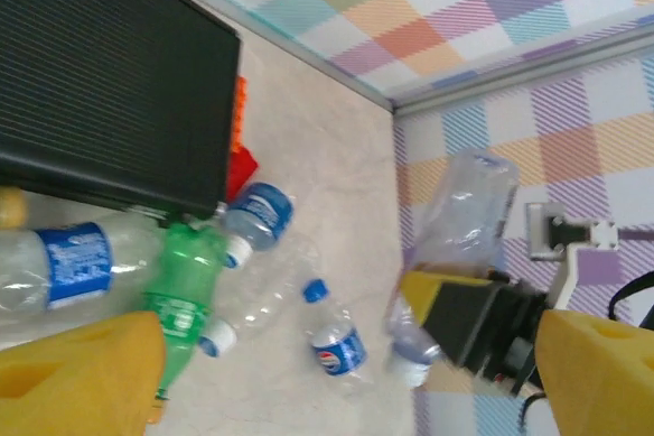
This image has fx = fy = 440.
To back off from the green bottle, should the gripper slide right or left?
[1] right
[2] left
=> 1
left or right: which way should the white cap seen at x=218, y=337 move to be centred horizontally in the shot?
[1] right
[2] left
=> 1
